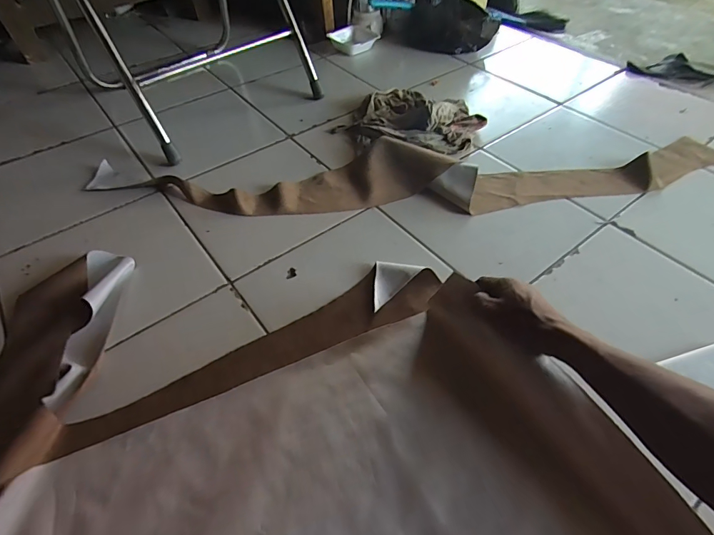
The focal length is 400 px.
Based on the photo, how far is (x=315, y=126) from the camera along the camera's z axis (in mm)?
926

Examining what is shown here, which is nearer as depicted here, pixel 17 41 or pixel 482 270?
pixel 482 270

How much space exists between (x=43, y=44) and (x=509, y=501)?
4.917 ft

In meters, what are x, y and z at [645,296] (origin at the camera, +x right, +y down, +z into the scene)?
(0.444, 0.045, 0.620)

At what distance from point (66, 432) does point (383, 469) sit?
1.260ft

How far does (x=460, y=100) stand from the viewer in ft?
3.23

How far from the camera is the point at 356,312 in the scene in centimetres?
59.7

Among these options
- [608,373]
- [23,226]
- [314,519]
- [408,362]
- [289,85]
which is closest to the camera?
[608,373]

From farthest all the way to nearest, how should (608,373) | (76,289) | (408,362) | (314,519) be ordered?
(76,289)
(408,362)
(314,519)
(608,373)

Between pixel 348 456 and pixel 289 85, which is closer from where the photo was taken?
pixel 348 456

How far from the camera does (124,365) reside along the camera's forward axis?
1.786ft

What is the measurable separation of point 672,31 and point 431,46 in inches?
31.37

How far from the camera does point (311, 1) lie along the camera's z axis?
1118 mm

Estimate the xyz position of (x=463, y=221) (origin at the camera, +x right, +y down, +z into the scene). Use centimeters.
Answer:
(19.7, -8.5, 74.0)

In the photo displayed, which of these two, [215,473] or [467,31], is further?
[467,31]

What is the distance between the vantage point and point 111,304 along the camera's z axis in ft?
1.94

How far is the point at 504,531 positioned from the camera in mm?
422

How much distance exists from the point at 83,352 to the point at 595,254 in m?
0.78

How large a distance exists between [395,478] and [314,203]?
1.586 ft

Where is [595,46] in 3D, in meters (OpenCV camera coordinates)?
(0.731, -0.681, 1.233)

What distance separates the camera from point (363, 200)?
2.489ft

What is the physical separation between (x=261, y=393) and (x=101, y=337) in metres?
0.25

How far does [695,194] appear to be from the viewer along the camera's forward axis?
0.75 m
